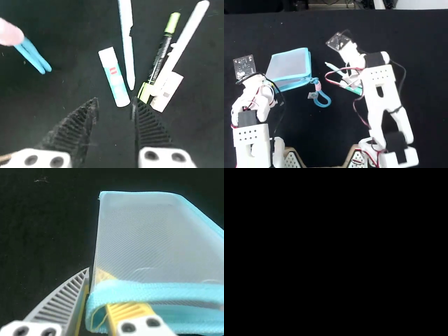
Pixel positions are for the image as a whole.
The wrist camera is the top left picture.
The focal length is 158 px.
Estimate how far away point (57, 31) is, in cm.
20.7
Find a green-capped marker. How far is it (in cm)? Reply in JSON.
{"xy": [159, 59], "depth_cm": 23.0}
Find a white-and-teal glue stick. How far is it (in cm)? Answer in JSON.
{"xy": [115, 77], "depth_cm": 20.8}
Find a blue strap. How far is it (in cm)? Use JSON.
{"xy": [33, 56], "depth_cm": 19.4}
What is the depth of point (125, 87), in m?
0.237
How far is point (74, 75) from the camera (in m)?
0.224
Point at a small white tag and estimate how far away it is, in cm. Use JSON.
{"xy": [167, 92], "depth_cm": 24.4}
